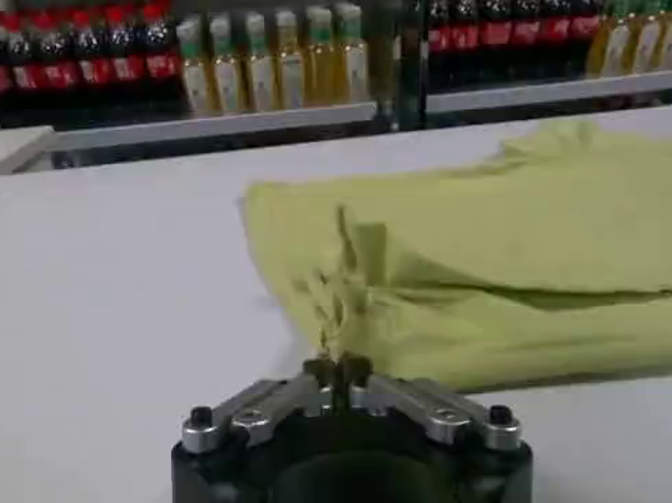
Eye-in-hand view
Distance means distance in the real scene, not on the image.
Straight-line distance, point 664,261 to point 507,99?
Answer: 0.890 m.
Distance of point 664,261 from the lens?
Answer: 0.303 m.
Quick one: point 507,99 or point 65,212, which is farther out from the camera?
Answer: Point 507,99.
How much distance lies between point 643,96 and point 308,86, point to point?
Answer: 0.959 m.
Say how far point 106,250 is from point 663,56.
Answer: 1.329 m.
How far back from the lens is point 308,86?
Answer: 1.033 m.
